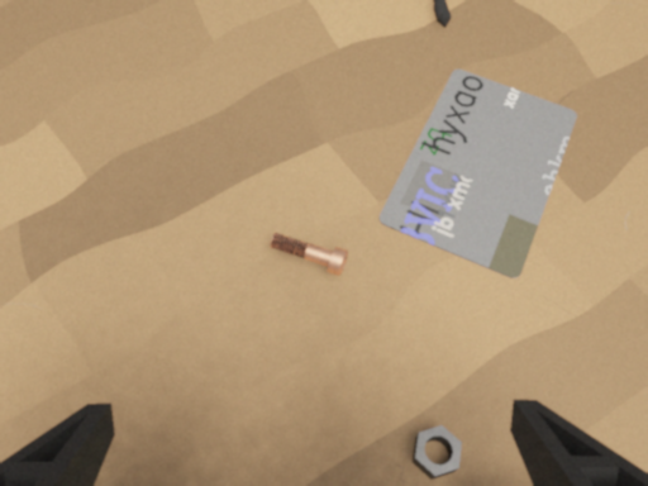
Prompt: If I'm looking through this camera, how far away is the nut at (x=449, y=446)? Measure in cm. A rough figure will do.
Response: 19 cm

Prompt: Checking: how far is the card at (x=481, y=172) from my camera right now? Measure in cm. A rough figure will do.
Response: 25 cm

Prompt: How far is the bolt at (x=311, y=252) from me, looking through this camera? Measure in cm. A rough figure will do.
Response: 22 cm

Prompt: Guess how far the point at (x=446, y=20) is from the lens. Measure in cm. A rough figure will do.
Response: 28 cm

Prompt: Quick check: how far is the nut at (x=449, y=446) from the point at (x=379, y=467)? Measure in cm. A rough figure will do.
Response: 2 cm

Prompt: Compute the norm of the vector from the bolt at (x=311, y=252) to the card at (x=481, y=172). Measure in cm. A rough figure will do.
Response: 8 cm

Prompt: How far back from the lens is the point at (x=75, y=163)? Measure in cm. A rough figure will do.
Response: 24 cm

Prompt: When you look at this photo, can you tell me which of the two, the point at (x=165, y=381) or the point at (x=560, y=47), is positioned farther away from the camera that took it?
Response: the point at (x=560, y=47)

